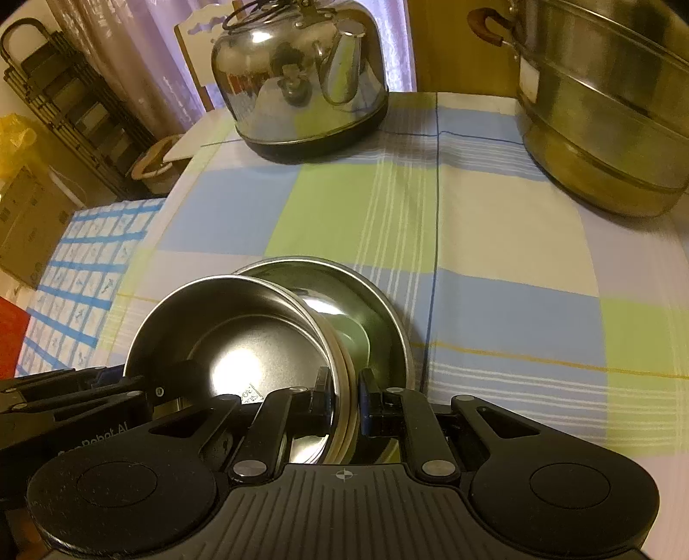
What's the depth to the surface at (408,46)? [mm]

377

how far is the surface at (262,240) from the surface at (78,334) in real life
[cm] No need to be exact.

82

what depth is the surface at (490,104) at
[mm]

392

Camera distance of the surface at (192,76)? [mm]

1168

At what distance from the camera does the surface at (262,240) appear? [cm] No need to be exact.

34

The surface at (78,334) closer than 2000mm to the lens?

Yes.

